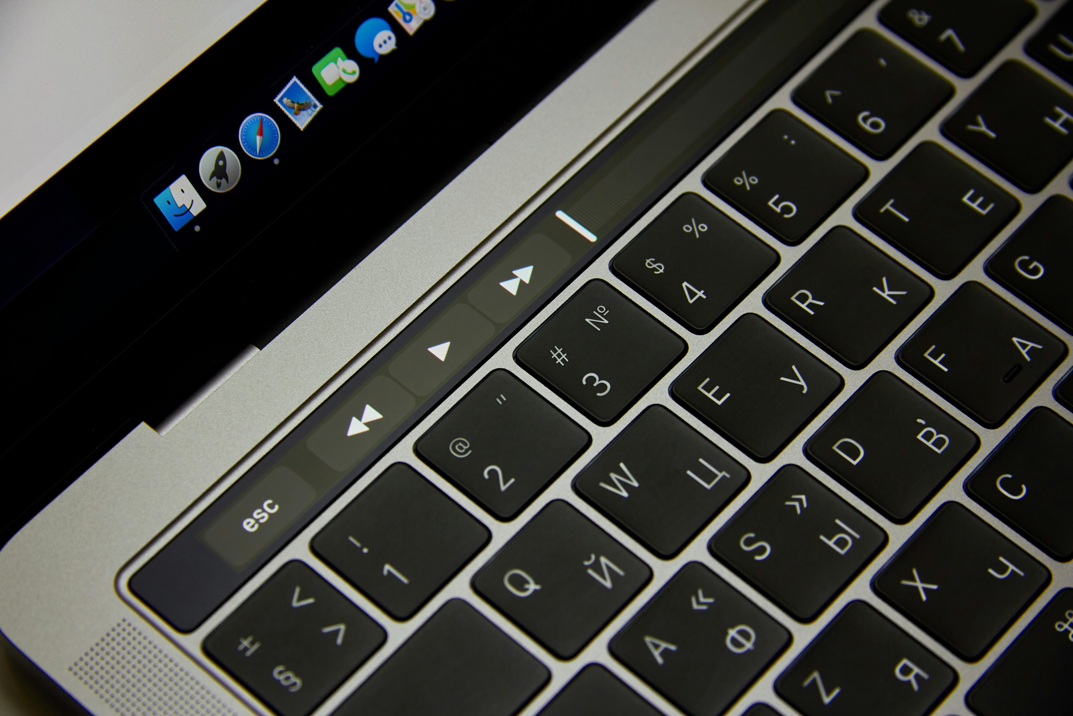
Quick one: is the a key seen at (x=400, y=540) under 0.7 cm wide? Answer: no
